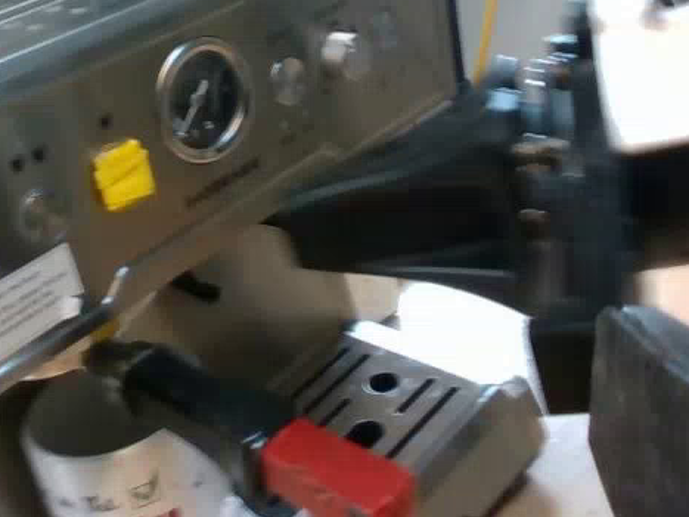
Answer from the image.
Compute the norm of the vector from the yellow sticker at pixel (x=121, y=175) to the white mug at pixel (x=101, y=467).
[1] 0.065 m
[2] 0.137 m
2

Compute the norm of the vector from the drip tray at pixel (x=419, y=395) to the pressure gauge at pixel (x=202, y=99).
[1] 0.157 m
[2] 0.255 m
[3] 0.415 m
2

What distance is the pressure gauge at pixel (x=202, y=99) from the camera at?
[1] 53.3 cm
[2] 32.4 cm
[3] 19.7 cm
2

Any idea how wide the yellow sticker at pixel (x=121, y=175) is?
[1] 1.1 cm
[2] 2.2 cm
2

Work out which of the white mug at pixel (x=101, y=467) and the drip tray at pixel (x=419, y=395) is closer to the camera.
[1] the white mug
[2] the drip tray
1

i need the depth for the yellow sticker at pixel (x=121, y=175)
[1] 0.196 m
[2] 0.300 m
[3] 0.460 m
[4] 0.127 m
2

